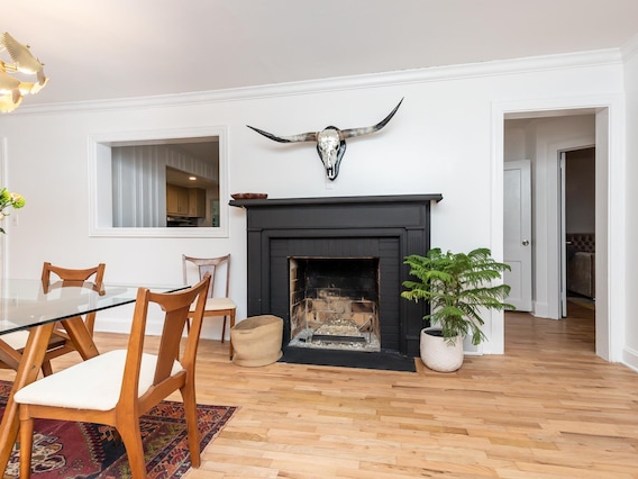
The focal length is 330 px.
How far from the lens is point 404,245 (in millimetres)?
2686

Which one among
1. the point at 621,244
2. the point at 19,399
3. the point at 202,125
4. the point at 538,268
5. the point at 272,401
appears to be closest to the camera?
the point at 19,399

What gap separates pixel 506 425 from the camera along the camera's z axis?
68.6 inches

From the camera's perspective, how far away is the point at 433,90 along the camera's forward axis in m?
2.91

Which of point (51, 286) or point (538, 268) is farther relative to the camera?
point (538, 268)

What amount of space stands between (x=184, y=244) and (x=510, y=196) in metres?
4.16

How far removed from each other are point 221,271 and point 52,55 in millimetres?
2250

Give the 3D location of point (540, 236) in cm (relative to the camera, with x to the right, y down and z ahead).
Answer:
(286, -4, 416)

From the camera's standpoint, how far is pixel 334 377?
7.88 feet

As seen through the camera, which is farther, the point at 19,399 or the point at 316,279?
the point at 316,279

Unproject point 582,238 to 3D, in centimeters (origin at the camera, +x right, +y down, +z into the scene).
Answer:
(493, -1, 604)

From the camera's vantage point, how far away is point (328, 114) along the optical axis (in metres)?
3.10

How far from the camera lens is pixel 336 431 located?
1.71 m

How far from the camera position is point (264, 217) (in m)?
2.93

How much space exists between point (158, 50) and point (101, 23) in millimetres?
400

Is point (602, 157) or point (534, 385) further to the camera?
point (602, 157)

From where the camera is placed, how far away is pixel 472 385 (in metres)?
2.24

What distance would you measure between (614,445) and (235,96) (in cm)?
375

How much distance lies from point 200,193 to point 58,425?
598cm

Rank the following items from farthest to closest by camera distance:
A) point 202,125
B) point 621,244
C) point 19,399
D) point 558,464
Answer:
point 202,125
point 621,244
point 558,464
point 19,399

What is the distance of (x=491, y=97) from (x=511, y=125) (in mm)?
1933

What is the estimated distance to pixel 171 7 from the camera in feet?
6.81

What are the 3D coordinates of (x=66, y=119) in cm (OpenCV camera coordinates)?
(-281, -133, 366)
